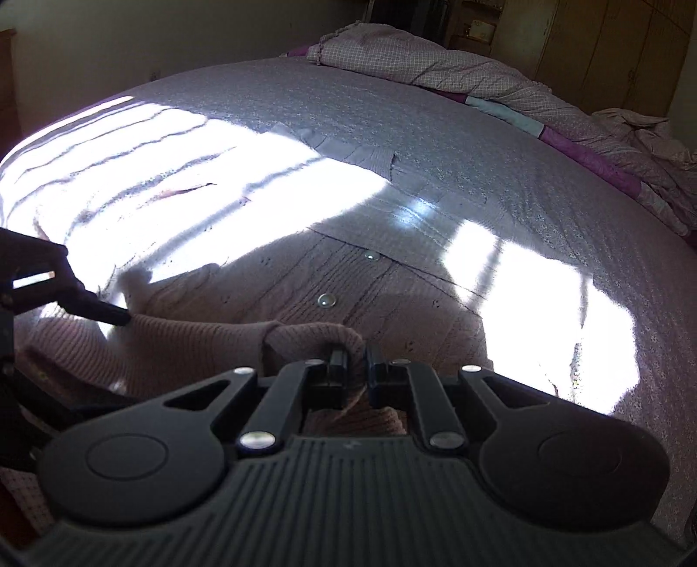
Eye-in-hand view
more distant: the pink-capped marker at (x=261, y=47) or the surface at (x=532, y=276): Not in the image.
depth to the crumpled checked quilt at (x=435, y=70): 93.1 centimetres.
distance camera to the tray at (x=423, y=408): Not in view.
